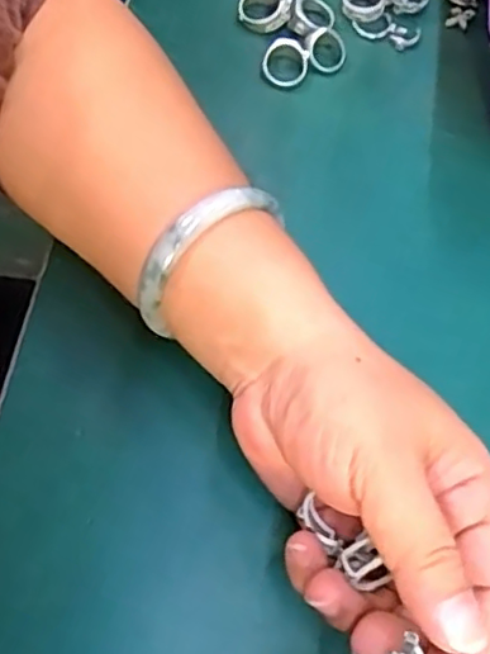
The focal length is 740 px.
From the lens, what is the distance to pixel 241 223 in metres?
0.267

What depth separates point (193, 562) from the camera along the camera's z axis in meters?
0.289

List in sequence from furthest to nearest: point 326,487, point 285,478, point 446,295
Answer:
point 446,295 > point 285,478 > point 326,487

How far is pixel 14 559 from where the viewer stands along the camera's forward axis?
0.923 feet

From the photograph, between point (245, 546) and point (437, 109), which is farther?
point (437, 109)

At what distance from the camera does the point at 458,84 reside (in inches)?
15.43

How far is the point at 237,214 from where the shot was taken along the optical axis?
10.53 inches

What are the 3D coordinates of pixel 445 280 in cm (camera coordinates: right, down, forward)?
(9.5, -2.2, 34.9)

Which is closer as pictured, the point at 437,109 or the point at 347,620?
the point at 347,620

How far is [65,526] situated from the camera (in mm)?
289

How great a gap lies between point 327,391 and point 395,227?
147 millimetres

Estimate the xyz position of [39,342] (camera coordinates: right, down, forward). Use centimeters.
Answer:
(-8.5, 0.6, 31.1)

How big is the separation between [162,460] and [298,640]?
8.4 centimetres

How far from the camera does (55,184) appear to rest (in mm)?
286

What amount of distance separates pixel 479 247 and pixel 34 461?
22.2 cm

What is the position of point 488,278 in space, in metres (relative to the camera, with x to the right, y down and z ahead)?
(0.116, -0.023, 0.350)

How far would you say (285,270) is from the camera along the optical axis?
0.258 m

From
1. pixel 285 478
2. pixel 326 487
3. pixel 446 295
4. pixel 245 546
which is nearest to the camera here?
pixel 326 487

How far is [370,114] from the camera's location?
37.1 centimetres

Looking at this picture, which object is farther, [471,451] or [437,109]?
[437,109]

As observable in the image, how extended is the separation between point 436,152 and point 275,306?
167mm

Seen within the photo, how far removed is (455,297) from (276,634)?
0.549ft

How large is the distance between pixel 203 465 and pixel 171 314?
67mm
